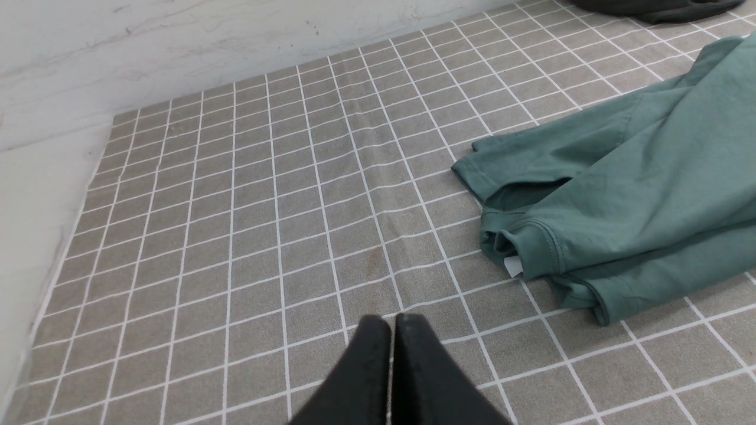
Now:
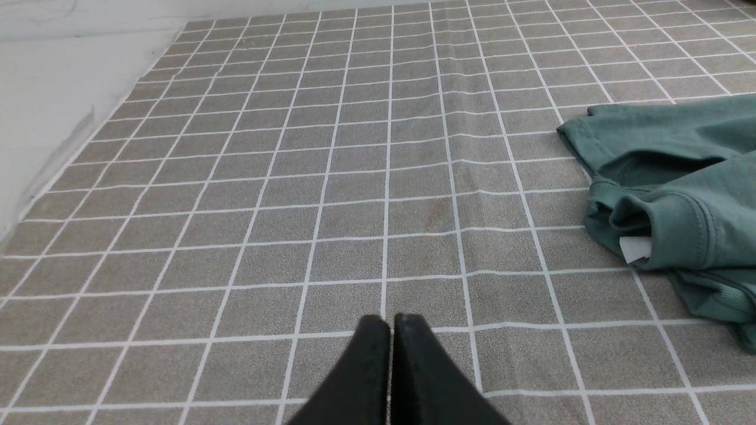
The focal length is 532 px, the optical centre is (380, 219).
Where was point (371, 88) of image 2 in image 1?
[296, 155]
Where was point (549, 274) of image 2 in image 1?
[463, 295]
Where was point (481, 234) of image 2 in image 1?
[409, 273]
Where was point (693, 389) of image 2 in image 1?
[569, 361]
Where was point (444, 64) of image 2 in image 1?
[352, 120]
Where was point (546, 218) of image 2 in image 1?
[454, 249]
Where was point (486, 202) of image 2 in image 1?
[408, 245]
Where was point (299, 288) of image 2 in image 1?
[281, 352]
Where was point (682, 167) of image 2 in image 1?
[545, 186]
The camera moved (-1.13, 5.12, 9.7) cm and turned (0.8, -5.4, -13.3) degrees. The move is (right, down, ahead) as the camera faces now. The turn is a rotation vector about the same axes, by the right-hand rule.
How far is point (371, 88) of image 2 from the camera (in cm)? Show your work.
Match in image 1: (296, 155)
Lens distortion: small
Corrected for the turn = (296, 155) rotated by (-0.8, 5.4, 13.3) degrees = (362, 151)
Disparity in y = 151 - 88 = 63 px
Pixels from centre = 151 - 219 = -68 px
Depth = (focal length × move down - pixels from centre × move ahead) / disparity = (532 × 5.12 - (-68) × 9.7) / 63 = (2723.84 - (-659.6)) / 63 = 3383.44 / 63 = 53.7 cm
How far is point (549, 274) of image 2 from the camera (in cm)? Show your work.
Match in image 1: (463, 295)
Lens distortion: small
Corrected for the turn = (463, 295) rotated by (-0.8, 5.4, 13.3) degrees = (494, 327)
Disparity in x = 494 - 549 = -55 px
Pixels from centre = 494 - 380 = 114 px
Depth = (focal length × move right - pixels from centre × move ahead) / disparity = (532 × (-1.13) - 114 × 9.7) / (-55) = (-601.16 - 1105.8) / (-55) = -1706.96 / (-55) = 31.0 cm
